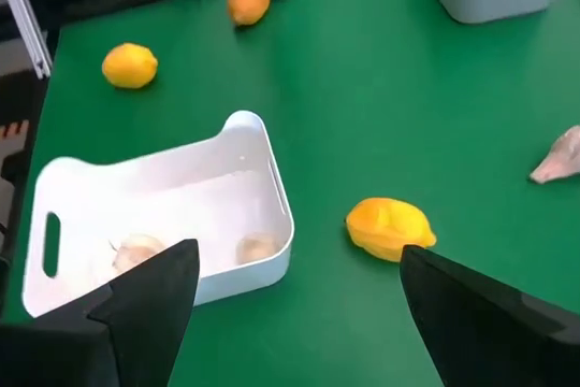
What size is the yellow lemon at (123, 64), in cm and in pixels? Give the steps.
Real size ≈ 6.2 cm
Edge pixels: (103, 63), (156, 68)
Apparent size = √((156 - 103)² + (68 - 63)²) = 53 px
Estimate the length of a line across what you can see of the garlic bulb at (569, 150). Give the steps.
Real size ≈ 3.6 cm
Edge pixels: (565, 134), (576, 173)
Apparent size = √((576 - 565)² + (173 - 134)²) = 41 px
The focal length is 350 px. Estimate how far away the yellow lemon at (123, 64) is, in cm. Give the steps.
Distance = focal length · real size / apparent size = 350 · 6.2 / 53 = 40.9 cm
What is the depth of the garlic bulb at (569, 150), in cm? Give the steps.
Distance = focal length · real size / apparent size = 350 · 3.6 / 41 = 30.7 cm
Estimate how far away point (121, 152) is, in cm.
40.1
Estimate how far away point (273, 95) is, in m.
0.418
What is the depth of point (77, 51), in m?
0.514
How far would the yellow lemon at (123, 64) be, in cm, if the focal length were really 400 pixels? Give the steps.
Distance = focal length · real size / apparent size = 400 · 6.2 / 53 = 46.8 cm
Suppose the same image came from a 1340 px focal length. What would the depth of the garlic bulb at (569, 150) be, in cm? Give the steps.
Distance = focal length · real size / apparent size = 1340 · 3.6 / 41 = 117.7 cm
